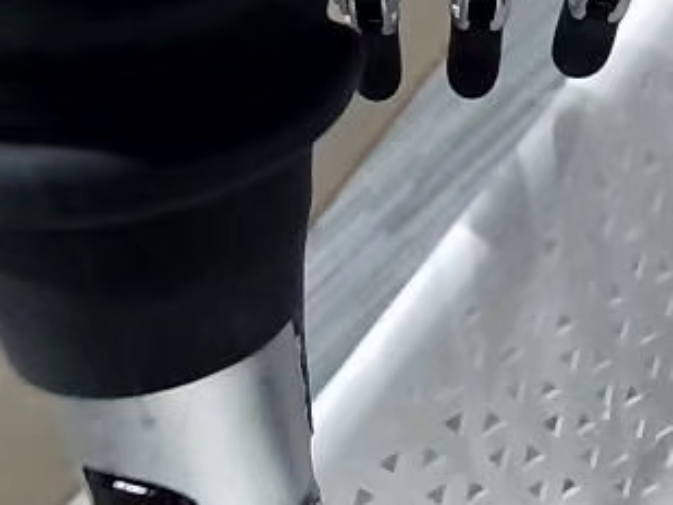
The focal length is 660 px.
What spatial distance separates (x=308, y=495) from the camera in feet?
0.247

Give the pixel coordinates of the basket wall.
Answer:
[604,408]

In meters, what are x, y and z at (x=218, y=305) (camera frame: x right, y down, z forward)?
(-0.010, 0.005, 0.060)

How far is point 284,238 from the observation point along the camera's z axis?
0.062m

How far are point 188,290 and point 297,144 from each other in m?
0.016

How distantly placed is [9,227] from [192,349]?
0.70 inches

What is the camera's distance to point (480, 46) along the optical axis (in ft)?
0.520

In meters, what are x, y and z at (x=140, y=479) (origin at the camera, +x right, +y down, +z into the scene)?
(-0.018, 0.022, 0.066)

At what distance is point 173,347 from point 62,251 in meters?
0.012

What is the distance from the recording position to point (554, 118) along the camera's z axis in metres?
0.158

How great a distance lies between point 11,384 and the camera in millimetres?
179

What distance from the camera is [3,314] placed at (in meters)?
0.060

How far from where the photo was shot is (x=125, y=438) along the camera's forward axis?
0.064 metres

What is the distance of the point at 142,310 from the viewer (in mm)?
58
